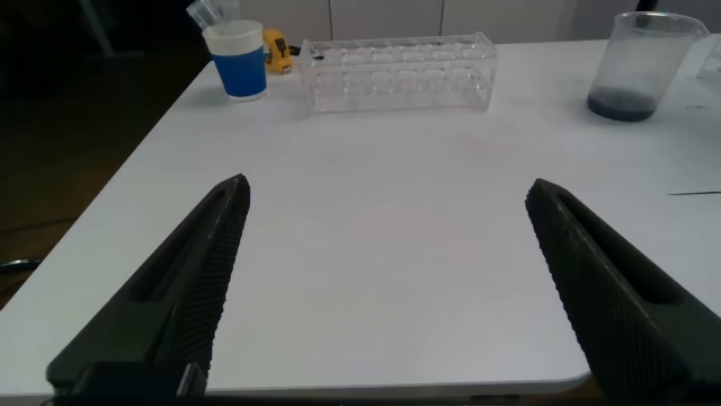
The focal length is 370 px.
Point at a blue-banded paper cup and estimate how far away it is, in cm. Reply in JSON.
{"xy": [237, 46], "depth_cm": 46.4}
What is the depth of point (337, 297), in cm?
26.0
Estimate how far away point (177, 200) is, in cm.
35.4
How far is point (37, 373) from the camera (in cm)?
22.4
